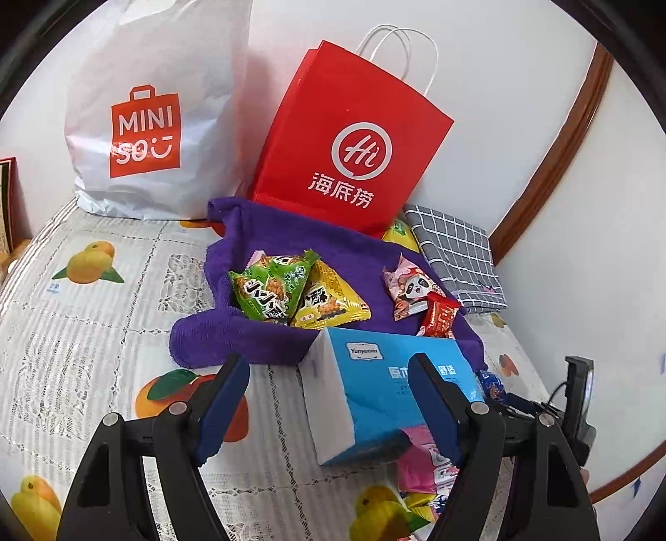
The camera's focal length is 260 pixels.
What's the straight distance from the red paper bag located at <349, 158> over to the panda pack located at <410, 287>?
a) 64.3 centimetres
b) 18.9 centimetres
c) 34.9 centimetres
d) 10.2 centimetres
b
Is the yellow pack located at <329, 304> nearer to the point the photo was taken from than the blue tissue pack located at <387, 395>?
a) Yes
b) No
b
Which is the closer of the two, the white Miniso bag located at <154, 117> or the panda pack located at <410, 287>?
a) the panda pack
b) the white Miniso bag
b
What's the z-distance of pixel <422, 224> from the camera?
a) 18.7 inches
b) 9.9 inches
a
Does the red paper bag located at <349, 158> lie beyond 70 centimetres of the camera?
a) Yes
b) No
b
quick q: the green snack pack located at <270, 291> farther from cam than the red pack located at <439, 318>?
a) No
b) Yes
a
